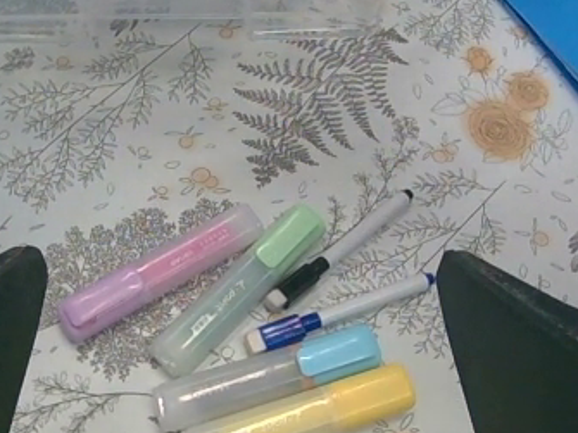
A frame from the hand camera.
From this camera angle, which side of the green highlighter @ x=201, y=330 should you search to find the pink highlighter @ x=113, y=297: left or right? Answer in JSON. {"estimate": "left"}
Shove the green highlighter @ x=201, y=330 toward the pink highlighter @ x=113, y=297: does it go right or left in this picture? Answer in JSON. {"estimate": "left"}
